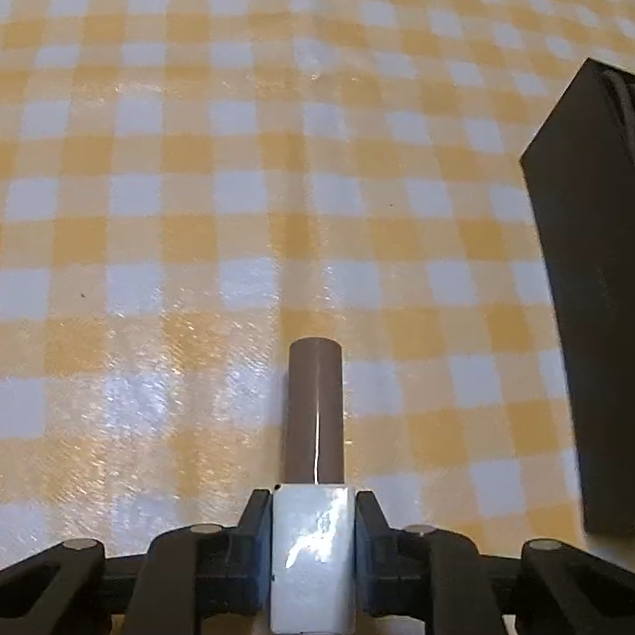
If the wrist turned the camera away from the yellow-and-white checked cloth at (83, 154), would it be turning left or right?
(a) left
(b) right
(b)
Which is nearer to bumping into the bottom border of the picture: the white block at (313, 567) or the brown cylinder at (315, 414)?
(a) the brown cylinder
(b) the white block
(b)
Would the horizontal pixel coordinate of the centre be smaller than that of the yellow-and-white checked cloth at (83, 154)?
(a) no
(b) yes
(a)
